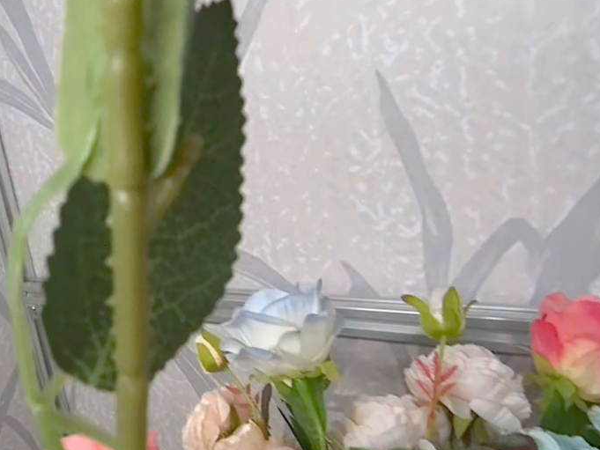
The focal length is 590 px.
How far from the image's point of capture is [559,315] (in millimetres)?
454

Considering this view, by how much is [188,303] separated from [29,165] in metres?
0.806

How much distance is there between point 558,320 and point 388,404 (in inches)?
4.79

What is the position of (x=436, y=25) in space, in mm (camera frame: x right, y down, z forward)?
(99, -150, 553)

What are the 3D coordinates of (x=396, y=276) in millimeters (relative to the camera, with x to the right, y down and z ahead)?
(83, 49, 624)

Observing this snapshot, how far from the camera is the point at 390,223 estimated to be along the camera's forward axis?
61.3 cm

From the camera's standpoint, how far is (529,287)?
578 mm

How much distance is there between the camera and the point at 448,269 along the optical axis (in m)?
0.602

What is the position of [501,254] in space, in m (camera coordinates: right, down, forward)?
(0.159, 0.026, 0.581)

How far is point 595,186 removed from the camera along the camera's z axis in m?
0.542

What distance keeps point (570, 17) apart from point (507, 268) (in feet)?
0.611

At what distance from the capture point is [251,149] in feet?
2.133

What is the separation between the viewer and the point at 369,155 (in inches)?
23.80

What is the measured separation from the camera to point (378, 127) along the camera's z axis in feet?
1.949

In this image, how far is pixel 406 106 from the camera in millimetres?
580
